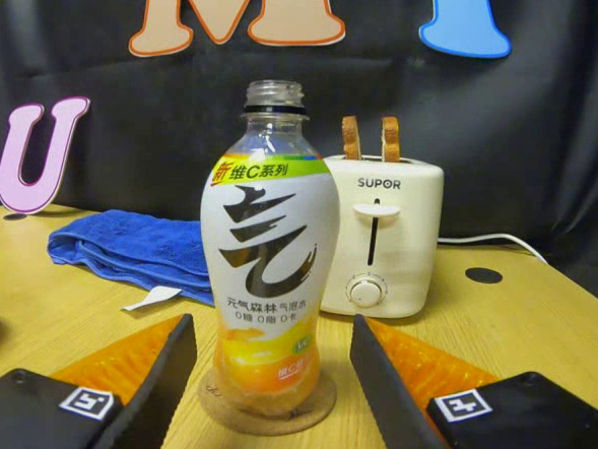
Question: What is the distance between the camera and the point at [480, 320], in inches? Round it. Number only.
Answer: 11

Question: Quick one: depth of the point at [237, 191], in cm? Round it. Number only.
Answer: 12

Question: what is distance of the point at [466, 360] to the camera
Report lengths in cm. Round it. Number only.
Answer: 23

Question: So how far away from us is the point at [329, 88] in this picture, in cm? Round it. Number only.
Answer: 52

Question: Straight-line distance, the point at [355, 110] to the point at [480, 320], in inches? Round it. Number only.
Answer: 16

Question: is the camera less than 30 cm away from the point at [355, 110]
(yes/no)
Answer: no

